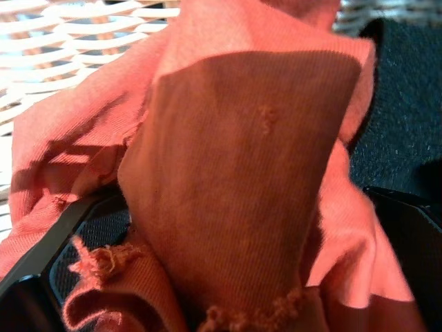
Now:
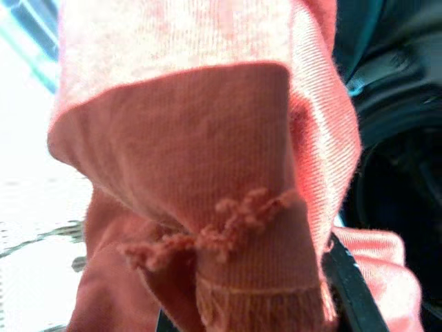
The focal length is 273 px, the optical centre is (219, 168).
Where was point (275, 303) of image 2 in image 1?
out of view
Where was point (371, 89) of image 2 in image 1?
out of view
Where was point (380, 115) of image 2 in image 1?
out of view
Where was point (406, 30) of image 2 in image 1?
out of view
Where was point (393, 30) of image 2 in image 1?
out of view
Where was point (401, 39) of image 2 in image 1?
out of view
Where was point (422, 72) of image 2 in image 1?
out of view
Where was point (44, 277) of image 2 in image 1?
out of view
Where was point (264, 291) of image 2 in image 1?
out of view
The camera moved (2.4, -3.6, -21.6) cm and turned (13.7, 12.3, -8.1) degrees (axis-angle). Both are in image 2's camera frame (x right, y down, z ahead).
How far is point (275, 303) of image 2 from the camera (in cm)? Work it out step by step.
Match in image 1: out of view, so can't triangulate
Estimated depth ≈ 5.7 cm
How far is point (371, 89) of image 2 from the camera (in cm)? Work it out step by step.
Match in image 1: out of view, so can't triangulate
Estimated depth ≈ 26.4 cm
